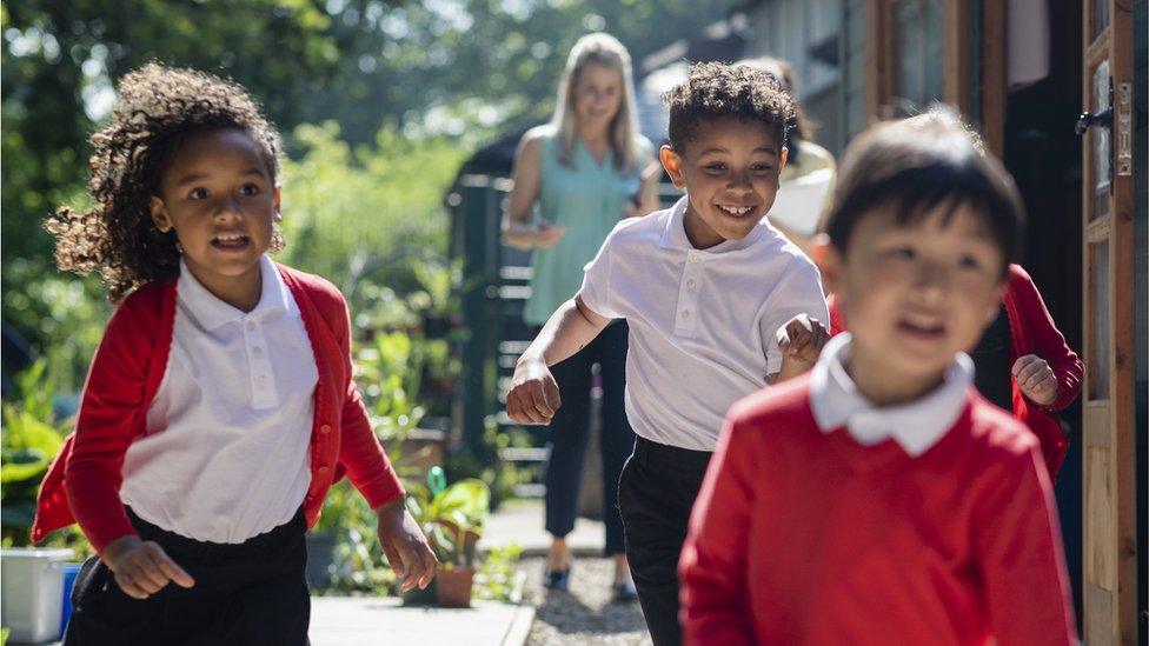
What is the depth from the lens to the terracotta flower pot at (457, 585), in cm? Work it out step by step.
Edge pixels: (455, 566), (455, 608)
True size across the line of sight ≈ 14.1 cm
Size in the image = 608 - 566 = 42 px
Focal length ≈ 1680 px
Depth = focal length · true size / size in the image = 1680 · 14.1 / 42 = 564.0 cm
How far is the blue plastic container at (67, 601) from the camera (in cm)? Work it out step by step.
Edge pixels: (76, 562), (60, 639)
True size across the line of sight ≈ 22.8 cm
Size in the image = √((76 - 60)² + (639 - 562)²) = 79 px
Depth = focal length · true size / size in the image = 1680 · 22.8 / 79 = 484.9 cm
